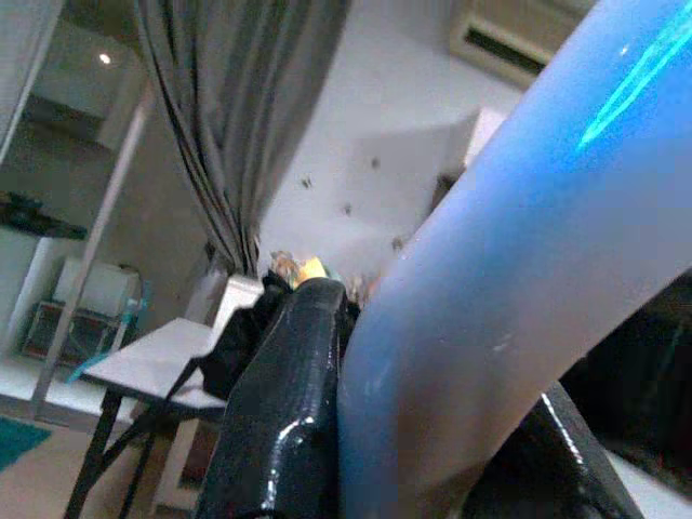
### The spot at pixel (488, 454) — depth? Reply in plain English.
The camera sees the spot at pixel (488, 454) at a depth of 61mm.

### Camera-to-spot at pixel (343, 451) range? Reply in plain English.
Measured from the camera, the spot at pixel (343, 451) is 60mm away.

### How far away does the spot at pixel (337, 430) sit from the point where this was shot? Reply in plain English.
From the viewpoint of this photo, the spot at pixel (337, 430) is 60mm away.

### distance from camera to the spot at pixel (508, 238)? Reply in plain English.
The distance from the camera to the spot at pixel (508, 238) is 62mm.

